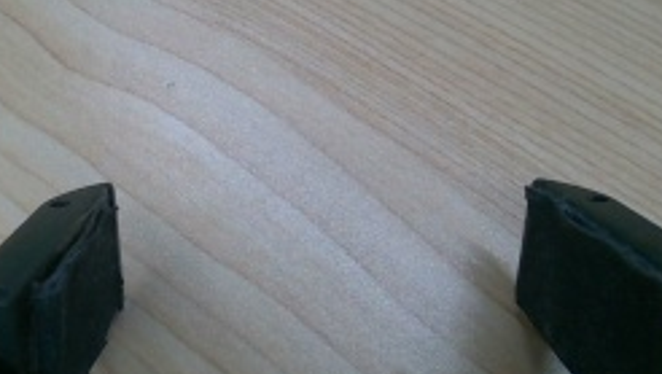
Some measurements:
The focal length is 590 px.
The camera is separated from point (x=598, y=291) by 0.08 m.
From where the picture was taken, point (x=189, y=98) is about 0.12 m away.
The estimated depth of point (x=240, y=227) from the camera is 0.11 m.
Weighing point (x=143, y=60) against point (x=92, y=361) for camera distance, the nearer is point (x=92, y=361).
The camera is separated from point (x=491, y=135) by 0.13 m.
Point (x=370, y=181) has a depth from the camera of 0.12 m.
A straight line from point (x=240, y=227) to point (x=92, y=361) would be 0.04 m long.
